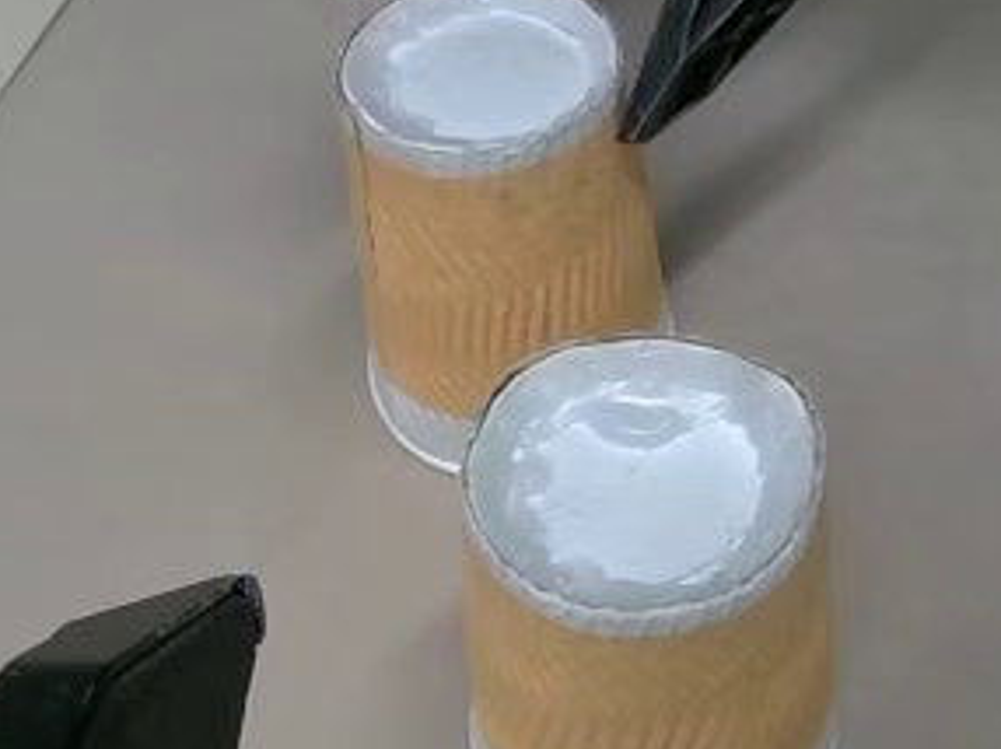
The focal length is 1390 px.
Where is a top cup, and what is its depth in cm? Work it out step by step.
Pixel: (505, 218)
Endpoints: (362, 231), (648, 201)
Apparent span = sqrt((648 - 362)^2 + (231 - 201)^2) = 288 px
Real span ≈ 5.7 cm
Distance from the camera = focal length * real span / apparent span = 1390 * 5.7 / 288 = 27.5 cm
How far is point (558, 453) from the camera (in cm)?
20.3
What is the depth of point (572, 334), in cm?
29.1
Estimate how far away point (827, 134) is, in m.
0.36
